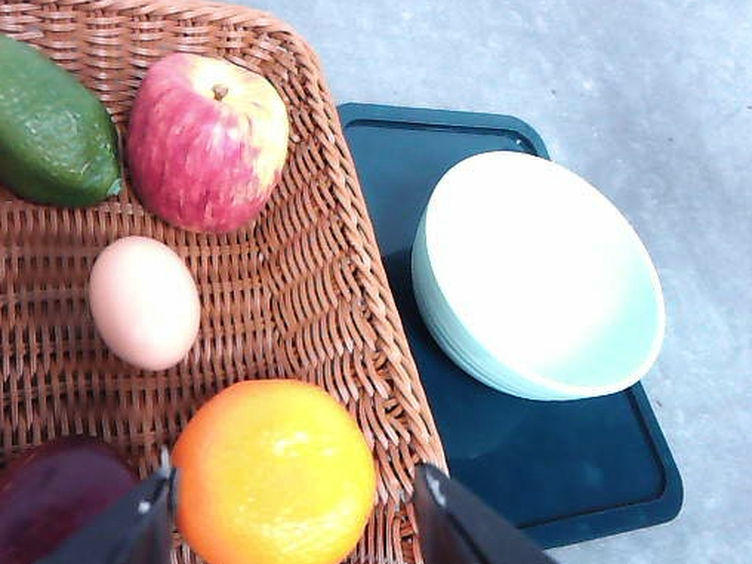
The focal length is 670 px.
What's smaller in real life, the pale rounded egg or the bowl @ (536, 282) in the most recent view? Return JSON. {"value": "pale rounded egg"}
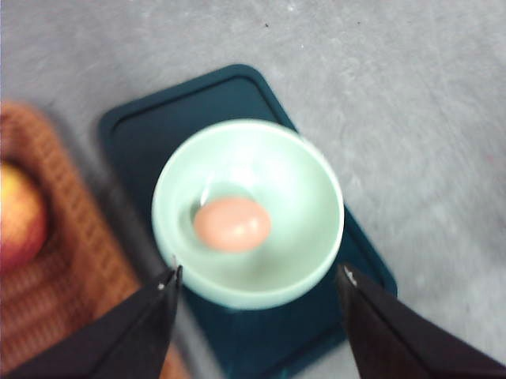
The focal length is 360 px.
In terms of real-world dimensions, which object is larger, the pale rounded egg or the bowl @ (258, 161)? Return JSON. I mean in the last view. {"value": "bowl"}
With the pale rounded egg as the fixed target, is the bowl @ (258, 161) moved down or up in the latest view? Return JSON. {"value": "down"}
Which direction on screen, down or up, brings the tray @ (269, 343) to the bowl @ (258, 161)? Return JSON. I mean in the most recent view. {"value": "up"}
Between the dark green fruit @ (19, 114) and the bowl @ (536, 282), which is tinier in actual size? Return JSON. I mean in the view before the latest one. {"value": "dark green fruit"}
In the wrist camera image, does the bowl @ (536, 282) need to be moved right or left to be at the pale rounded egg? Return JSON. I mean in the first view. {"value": "left"}
